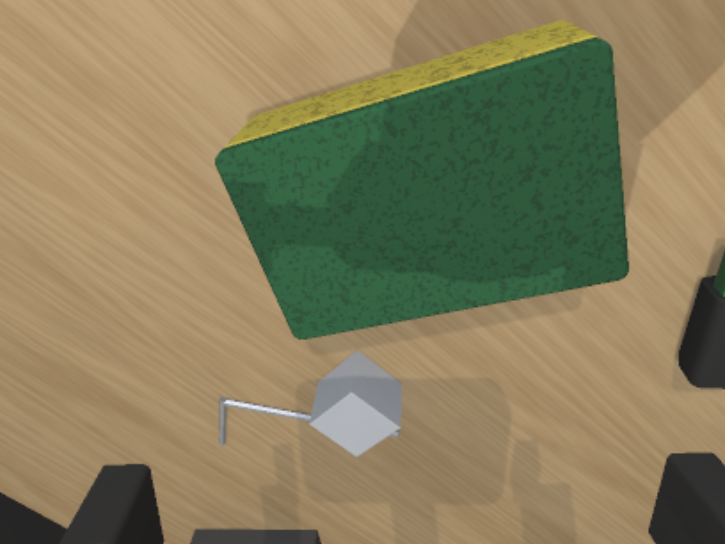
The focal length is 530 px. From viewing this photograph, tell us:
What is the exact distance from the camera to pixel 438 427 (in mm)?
249

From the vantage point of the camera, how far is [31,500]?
310mm

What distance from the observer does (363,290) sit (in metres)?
0.163

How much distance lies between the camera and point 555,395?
0.762 ft

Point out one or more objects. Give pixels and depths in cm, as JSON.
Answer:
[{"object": "cube", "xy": [358, 404], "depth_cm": 20.8}, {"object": "hex key", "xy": [258, 409], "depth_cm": 24.9}, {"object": "sponge", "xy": [438, 185], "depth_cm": 14.3}]

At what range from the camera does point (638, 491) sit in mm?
259

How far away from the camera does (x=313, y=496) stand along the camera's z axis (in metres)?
0.284

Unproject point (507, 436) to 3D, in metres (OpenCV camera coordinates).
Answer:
(0.065, 0.075, 0.248)

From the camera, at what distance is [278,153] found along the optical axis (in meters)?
0.142

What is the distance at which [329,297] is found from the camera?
0.166 metres
